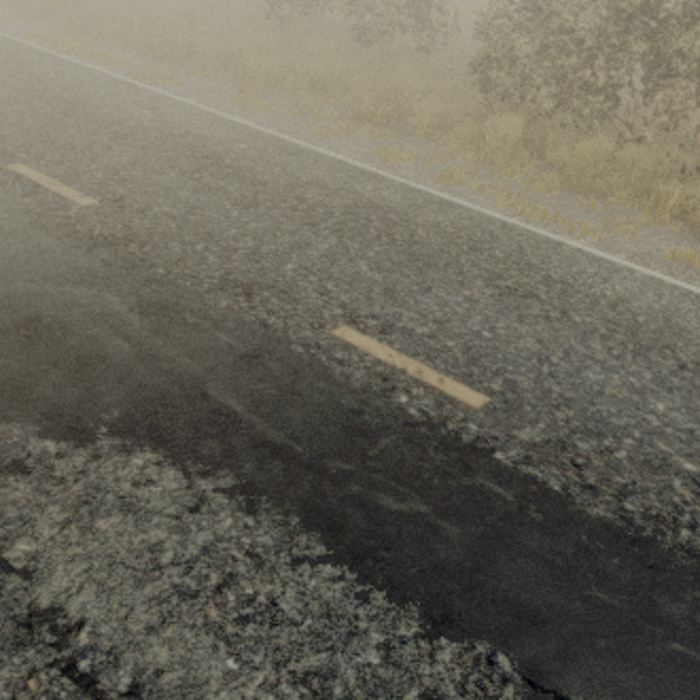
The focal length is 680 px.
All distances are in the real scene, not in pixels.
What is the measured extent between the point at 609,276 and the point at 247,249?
3.81 meters

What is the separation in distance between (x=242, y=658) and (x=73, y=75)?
38.4 feet

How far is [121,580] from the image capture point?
12.3 ft

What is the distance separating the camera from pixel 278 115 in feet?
40.2

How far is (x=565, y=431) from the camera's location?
4.74 meters

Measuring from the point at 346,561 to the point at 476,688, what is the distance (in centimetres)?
103

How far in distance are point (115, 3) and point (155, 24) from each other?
2049mm

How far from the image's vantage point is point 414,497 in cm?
420

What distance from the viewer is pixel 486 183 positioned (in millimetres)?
10064

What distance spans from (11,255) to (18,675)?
4.42m

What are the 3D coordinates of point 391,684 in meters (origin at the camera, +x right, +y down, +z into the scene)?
(0.20, 1.63, 3.17)

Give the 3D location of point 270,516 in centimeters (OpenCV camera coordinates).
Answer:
(-45, 100, 410)

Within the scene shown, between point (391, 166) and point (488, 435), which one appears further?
point (391, 166)

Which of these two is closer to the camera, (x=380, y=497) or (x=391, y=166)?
(x=380, y=497)

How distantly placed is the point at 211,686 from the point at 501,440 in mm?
2444

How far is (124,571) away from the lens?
12.5 ft

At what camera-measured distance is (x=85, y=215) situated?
300 inches

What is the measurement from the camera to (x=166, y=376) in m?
5.27

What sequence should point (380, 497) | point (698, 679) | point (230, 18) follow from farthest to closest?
point (230, 18)
point (380, 497)
point (698, 679)

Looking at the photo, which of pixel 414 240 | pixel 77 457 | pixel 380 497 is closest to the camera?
pixel 380 497

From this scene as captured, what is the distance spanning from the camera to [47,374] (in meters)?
5.30

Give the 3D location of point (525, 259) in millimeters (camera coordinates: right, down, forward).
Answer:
(1948, -977, 7374)

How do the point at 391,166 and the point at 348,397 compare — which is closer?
the point at 348,397
